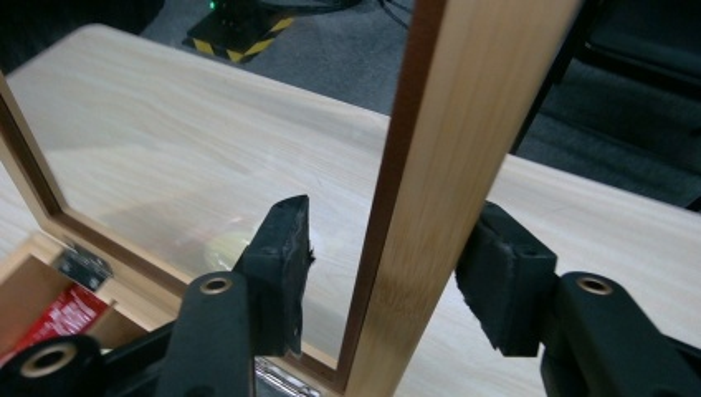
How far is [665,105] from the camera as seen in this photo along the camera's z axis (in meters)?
1.191

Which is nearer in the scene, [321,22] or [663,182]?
[663,182]

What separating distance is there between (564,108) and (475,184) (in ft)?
4.448

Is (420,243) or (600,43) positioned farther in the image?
(600,43)

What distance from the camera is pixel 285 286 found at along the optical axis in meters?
0.074

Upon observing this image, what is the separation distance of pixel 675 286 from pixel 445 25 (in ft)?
1.004

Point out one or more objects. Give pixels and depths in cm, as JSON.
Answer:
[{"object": "frame post", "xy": [445, 199], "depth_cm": 7.8}]

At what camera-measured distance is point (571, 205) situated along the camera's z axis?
0.295m

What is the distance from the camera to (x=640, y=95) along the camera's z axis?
1218 mm

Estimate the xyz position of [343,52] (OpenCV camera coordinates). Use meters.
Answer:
(-0.026, -0.569, 1.398)

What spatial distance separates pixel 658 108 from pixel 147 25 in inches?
78.06

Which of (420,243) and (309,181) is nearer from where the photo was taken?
(420,243)

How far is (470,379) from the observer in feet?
0.755

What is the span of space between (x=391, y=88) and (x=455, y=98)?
1277 mm

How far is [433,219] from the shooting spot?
0.082 meters

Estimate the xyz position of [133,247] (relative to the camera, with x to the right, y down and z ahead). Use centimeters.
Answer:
(-11.6, 2.6, 19.1)

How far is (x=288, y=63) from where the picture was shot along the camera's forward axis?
4.516 ft

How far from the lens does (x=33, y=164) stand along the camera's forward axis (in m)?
0.184
